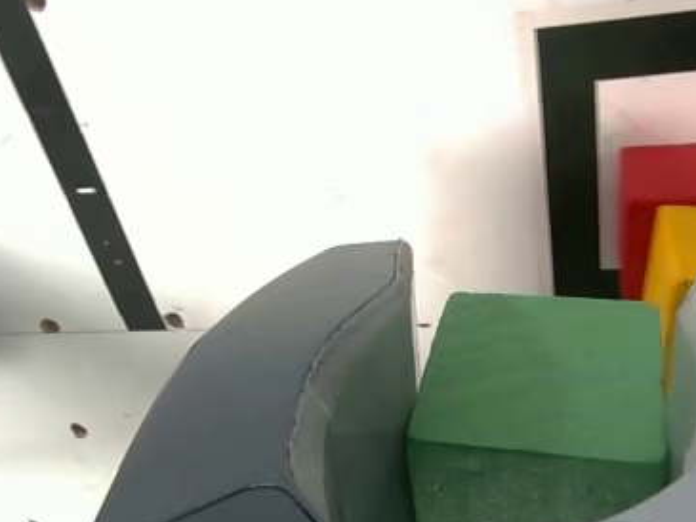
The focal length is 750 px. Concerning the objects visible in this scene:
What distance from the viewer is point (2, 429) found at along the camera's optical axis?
1.325ft

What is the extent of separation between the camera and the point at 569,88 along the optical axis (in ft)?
0.79

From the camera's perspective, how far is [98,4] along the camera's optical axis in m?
0.27

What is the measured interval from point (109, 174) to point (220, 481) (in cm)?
24.5

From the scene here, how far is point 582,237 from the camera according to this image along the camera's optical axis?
10.41 inches

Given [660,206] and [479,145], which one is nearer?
[660,206]

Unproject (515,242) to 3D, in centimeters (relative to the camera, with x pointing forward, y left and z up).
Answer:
(27.3, -6.2, 0.7)

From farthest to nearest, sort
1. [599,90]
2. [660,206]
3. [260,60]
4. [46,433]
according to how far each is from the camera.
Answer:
[46,433] > [260,60] > [599,90] > [660,206]

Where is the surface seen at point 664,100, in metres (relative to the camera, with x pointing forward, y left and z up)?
(0.233, -0.101, 0.051)

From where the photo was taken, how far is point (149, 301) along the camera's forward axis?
0.33 metres

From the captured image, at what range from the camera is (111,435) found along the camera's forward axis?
0.39 m

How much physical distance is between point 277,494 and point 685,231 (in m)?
0.15

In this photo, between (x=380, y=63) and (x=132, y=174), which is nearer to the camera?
(x=380, y=63)

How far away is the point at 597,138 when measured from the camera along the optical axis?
24.5 centimetres

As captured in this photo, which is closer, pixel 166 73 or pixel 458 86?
pixel 458 86

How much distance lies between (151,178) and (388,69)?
10.5 cm

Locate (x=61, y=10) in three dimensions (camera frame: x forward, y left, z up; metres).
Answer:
(0.271, 0.098, 0.086)

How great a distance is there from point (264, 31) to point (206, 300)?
11.9 cm

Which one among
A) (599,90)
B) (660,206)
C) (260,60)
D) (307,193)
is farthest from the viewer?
(307,193)

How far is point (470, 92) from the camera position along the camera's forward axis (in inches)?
9.79

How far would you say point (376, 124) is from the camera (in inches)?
10.35

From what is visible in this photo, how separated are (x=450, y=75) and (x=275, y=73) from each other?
0.06 m

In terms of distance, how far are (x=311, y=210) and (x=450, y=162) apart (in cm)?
5.7
